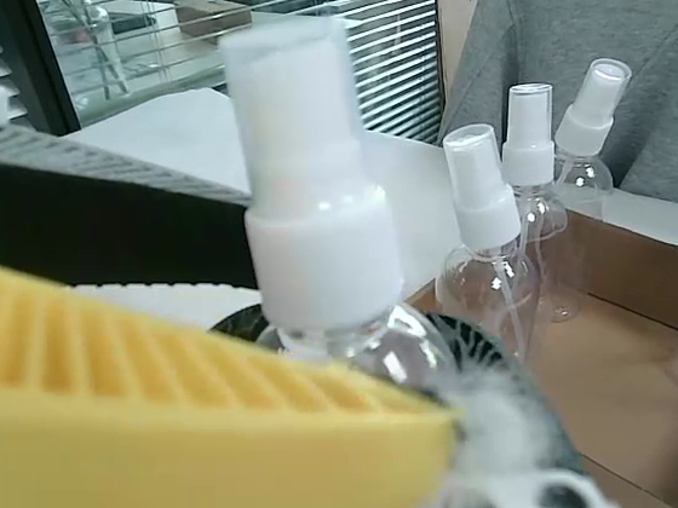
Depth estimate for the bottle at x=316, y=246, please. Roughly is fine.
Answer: 0.10 metres.
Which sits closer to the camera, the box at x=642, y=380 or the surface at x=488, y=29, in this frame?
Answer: The box at x=642, y=380.
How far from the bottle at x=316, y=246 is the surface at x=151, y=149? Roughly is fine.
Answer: 0.58 metres.
